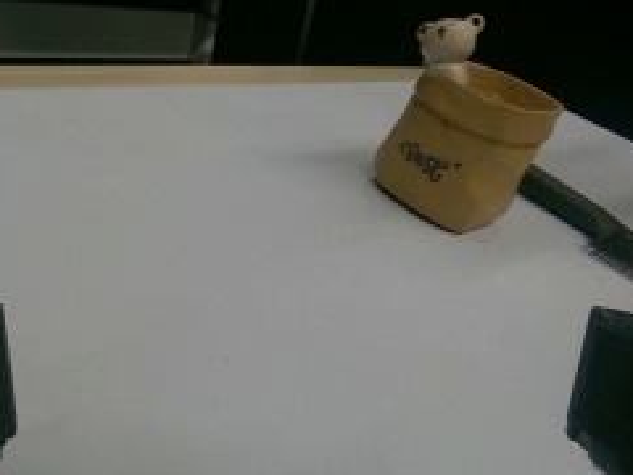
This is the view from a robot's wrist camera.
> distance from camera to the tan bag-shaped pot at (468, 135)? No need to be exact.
It's 30 cm away.
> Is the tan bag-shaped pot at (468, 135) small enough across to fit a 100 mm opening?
Yep
